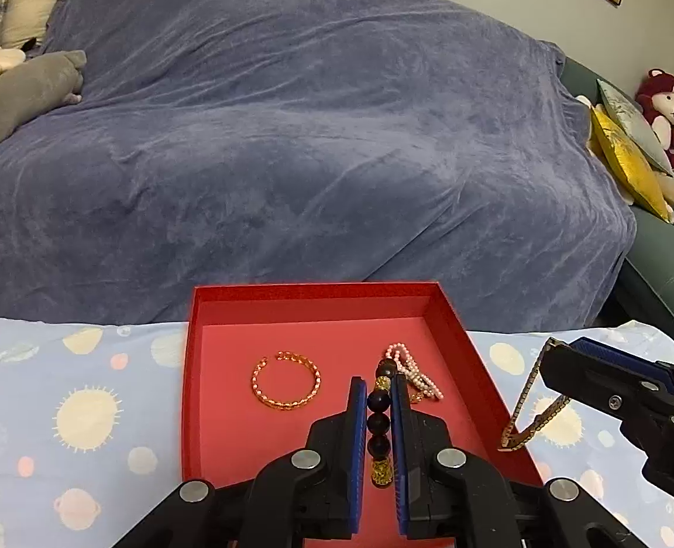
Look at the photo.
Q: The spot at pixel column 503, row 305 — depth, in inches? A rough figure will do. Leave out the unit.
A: 34
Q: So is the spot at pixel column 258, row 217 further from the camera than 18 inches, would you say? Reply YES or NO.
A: YES.
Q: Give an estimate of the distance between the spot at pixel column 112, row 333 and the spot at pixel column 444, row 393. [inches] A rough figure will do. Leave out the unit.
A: 13
